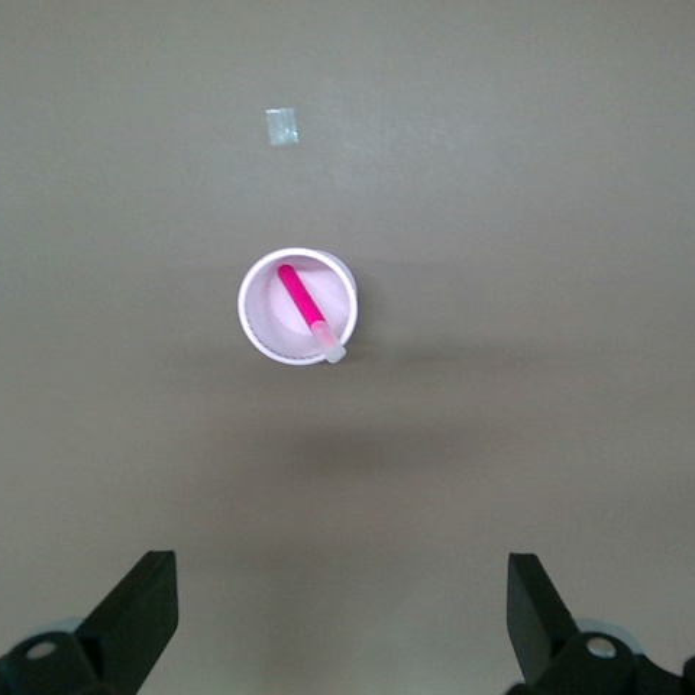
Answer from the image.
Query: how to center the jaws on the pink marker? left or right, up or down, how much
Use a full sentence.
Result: For the TCP to aim directly at the pink marker, the required in-plane correction is 2.4 cm to the left and 4.1 cm up.
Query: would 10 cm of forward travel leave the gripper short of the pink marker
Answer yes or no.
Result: yes
